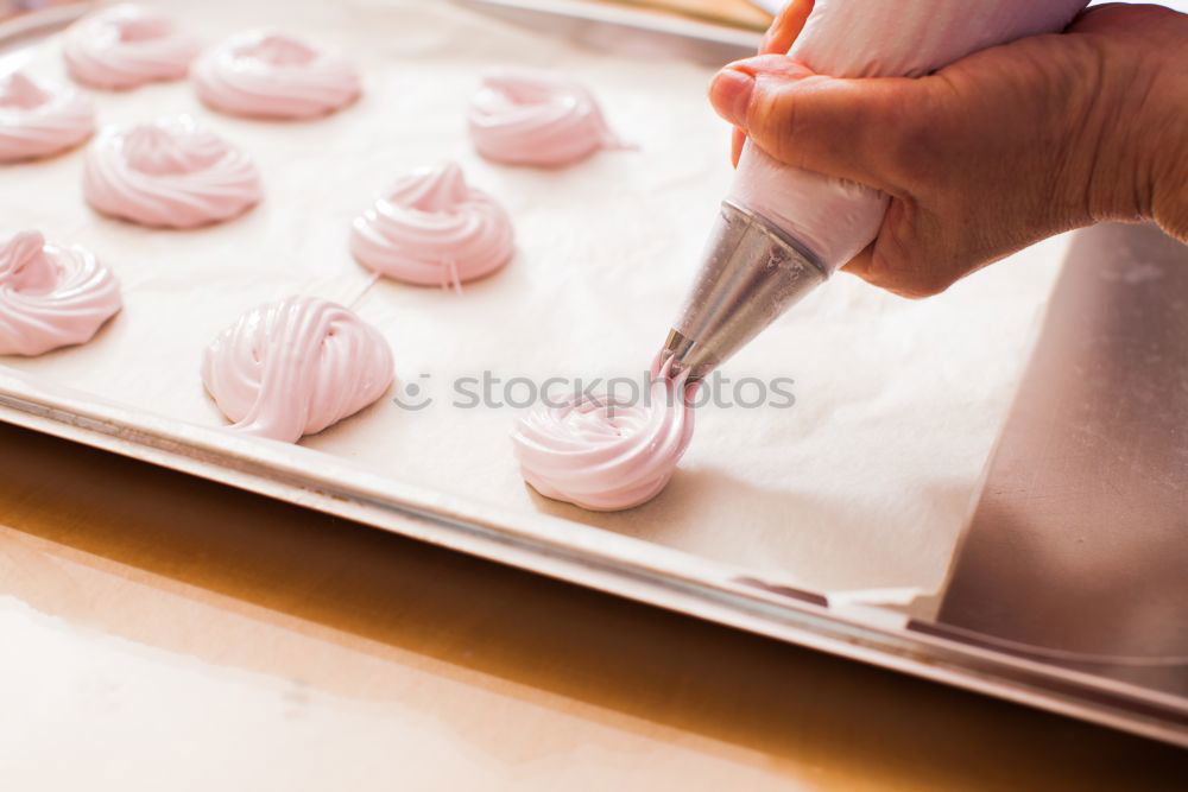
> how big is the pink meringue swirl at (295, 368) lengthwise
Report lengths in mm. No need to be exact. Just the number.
54
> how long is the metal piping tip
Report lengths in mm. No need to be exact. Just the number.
46
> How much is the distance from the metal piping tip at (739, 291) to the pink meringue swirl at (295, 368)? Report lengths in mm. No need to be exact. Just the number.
128
